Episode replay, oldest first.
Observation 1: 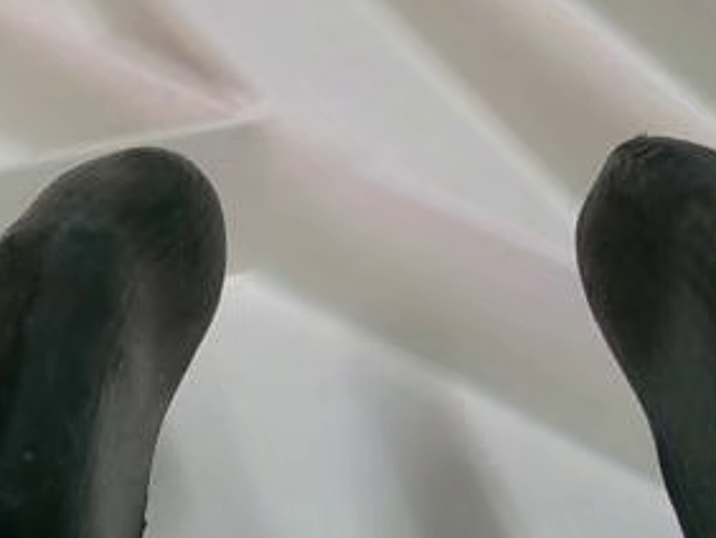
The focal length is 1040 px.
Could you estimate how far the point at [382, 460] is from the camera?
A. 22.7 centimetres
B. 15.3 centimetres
B. 15.3 centimetres
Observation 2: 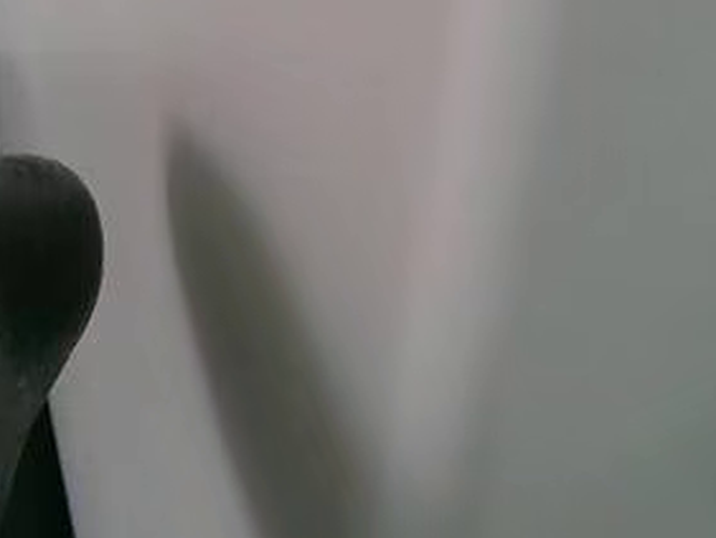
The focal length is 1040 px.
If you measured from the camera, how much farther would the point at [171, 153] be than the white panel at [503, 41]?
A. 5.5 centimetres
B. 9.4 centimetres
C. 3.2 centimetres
A. 5.5 centimetres
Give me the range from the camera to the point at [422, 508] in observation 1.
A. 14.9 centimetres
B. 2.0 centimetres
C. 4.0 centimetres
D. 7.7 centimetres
A. 14.9 centimetres
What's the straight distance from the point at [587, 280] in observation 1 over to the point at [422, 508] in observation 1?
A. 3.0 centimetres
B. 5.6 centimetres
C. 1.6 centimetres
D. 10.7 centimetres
B. 5.6 centimetres
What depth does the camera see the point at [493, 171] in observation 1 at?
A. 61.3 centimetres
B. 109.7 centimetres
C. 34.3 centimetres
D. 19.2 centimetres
D. 19.2 centimetres
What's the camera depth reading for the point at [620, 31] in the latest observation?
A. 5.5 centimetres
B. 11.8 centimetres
A. 5.5 centimetres
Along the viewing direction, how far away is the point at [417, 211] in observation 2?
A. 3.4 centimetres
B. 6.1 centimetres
B. 6.1 centimetres
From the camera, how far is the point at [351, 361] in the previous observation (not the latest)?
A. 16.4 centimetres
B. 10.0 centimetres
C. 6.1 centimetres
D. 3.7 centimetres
A. 16.4 centimetres
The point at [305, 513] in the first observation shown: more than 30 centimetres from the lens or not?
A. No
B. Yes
A. No
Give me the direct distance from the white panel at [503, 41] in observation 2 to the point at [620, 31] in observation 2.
0.6 centimetres
